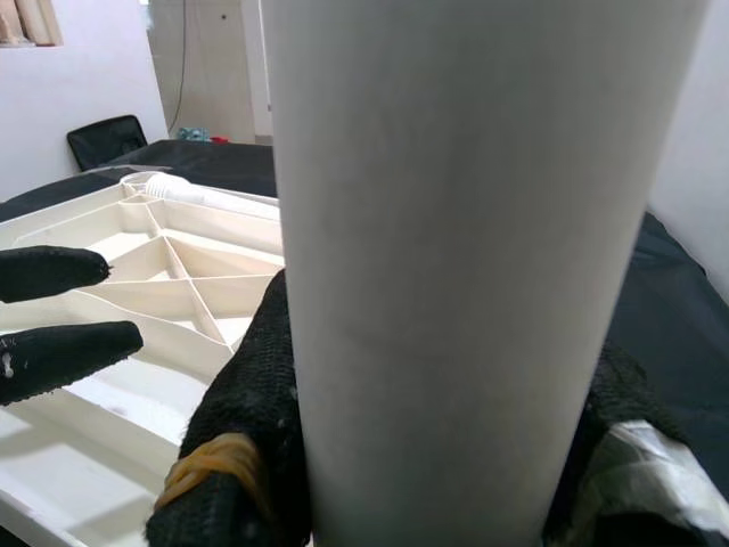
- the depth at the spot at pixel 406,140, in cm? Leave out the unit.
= 5.1
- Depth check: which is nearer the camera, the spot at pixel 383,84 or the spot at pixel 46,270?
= spot at pixel 383,84
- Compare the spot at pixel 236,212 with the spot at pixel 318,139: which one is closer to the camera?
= spot at pixel 318,139
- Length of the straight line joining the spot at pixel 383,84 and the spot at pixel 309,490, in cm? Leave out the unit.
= 5.4
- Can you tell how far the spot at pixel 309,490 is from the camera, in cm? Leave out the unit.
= 6.3
